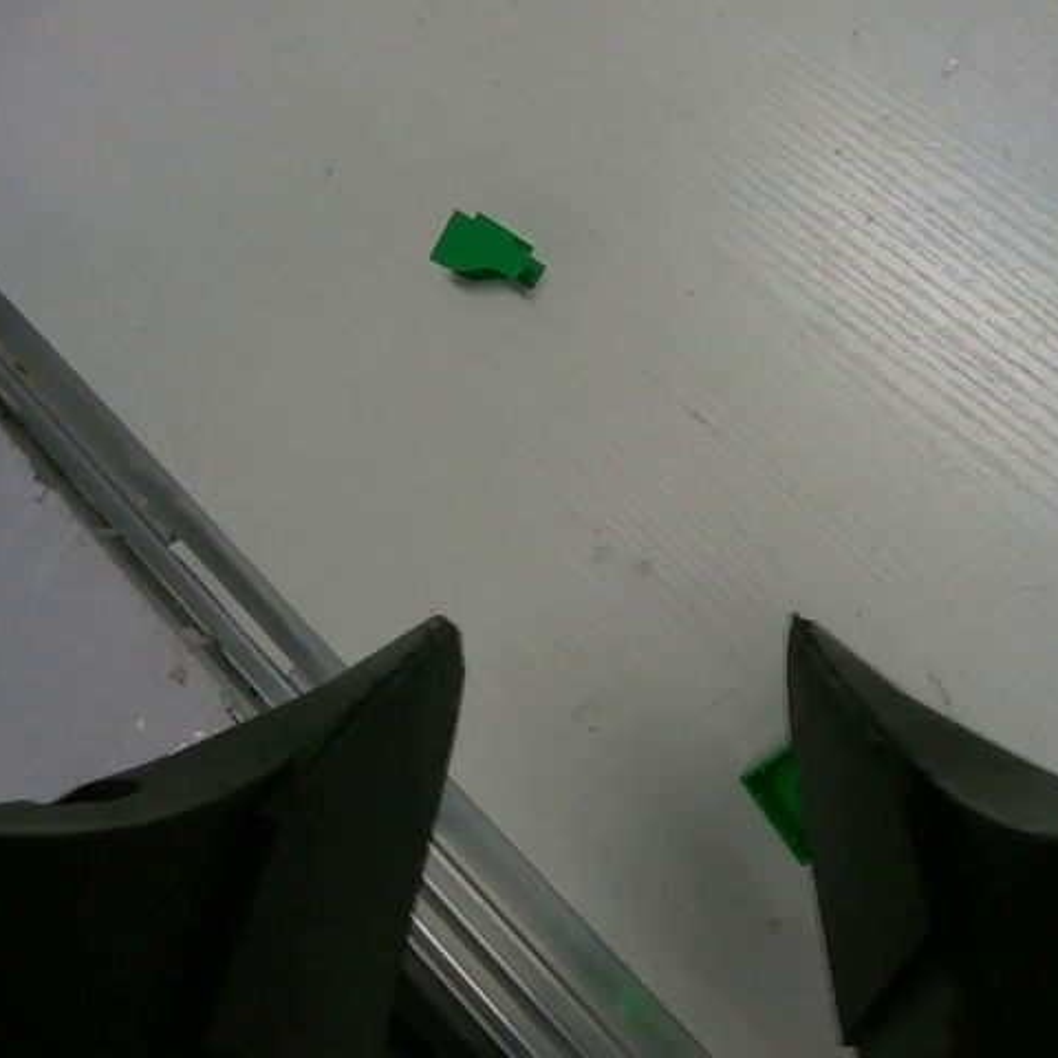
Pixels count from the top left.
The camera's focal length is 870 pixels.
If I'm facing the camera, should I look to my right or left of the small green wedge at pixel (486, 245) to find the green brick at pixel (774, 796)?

left

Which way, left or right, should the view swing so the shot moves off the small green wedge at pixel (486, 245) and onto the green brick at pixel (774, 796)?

right

